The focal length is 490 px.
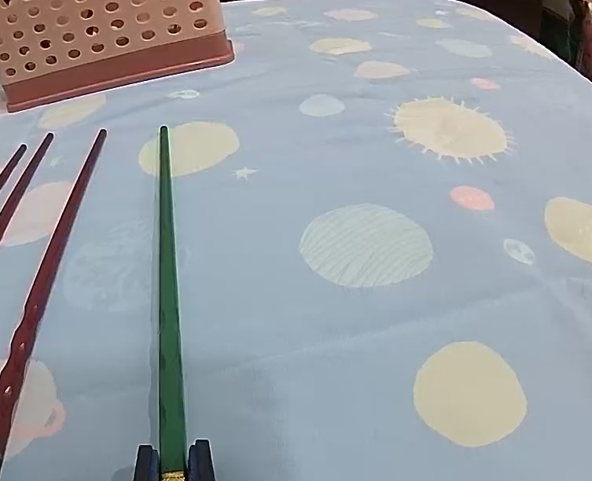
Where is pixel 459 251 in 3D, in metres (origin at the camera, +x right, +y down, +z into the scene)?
(0.061, 0.002, 0.175)

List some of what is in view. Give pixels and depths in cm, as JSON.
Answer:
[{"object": "green chopstick", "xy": [167, 302], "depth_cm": 15.8}, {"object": "pink perforated utensil basket", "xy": [90, 10], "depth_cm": 30.3}]

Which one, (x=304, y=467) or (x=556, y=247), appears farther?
(x=556, y=247)

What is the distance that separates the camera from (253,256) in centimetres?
17.7

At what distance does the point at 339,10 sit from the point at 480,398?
42.4 cm

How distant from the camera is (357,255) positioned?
176mm

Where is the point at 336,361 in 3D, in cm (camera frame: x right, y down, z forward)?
(1.2, 3.5, 14.0)

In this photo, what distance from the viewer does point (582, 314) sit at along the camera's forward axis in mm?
150

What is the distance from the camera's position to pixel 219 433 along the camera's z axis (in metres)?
0.123

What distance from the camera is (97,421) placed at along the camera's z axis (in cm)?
12.6

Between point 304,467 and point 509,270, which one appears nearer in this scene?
point 304,467

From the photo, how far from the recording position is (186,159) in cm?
23.3

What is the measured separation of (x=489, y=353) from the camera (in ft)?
0.460

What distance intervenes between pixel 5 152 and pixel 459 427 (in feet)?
0.969

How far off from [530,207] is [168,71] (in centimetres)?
25.8

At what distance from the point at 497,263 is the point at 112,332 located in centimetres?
13.9

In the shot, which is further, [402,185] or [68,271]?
[402,185]

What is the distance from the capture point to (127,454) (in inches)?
4.65
